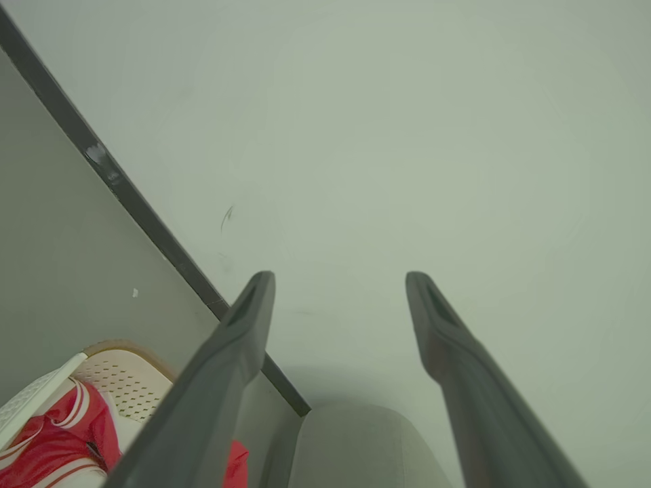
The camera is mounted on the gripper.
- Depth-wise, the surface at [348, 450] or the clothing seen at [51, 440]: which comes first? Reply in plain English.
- That would be the clothing seen at [51, 440].
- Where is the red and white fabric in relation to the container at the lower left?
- Inside the container
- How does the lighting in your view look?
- Dim, with a greenish tint
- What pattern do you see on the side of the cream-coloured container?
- It has rows of small holes.
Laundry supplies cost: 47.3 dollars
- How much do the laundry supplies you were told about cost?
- 47.3 dollars
